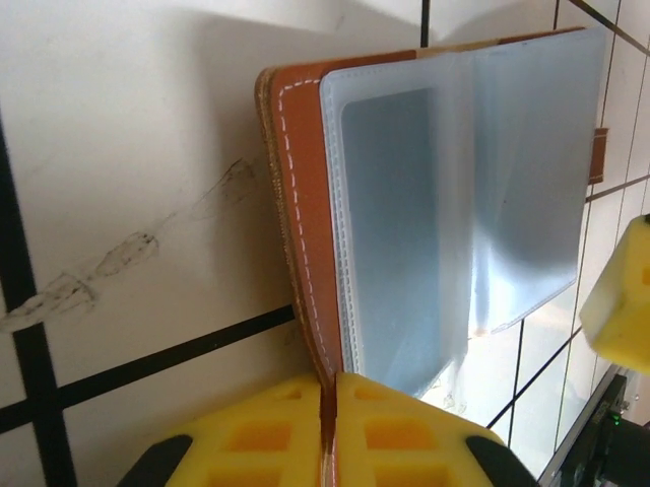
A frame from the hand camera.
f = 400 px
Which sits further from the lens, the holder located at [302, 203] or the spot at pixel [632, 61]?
spot at pixel [632, 61]
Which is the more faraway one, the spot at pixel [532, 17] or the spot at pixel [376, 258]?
spot at pixel [532, 17]
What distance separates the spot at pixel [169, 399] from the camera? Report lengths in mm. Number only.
76
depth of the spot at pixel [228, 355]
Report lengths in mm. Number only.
83
